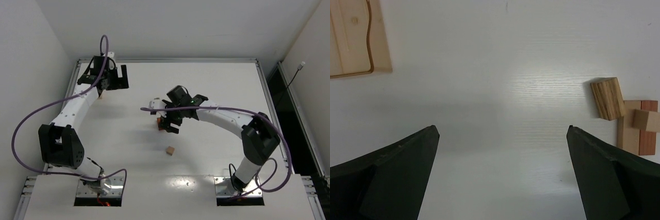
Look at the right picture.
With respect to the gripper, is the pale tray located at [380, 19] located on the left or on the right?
Left
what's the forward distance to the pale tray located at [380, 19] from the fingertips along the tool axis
Approx. 19.9 centimetres
